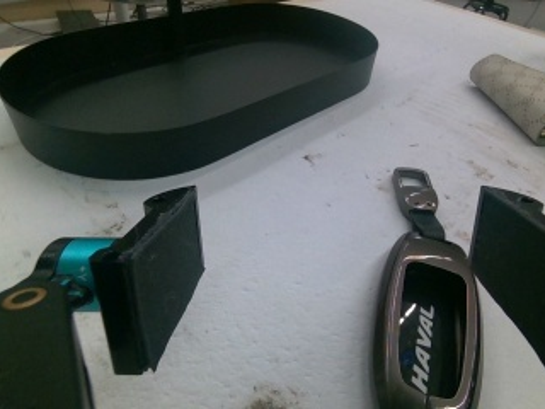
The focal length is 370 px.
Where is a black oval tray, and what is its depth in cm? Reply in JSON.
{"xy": [184, 84], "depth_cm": 28.8}
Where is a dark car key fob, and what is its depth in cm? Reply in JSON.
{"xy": [428, 328], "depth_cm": 14.0}
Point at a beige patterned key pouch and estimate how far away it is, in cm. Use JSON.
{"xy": [533, 101], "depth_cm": 28.5}
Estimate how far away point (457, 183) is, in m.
0.234
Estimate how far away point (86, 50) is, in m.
0.271
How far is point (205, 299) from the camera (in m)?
0.153
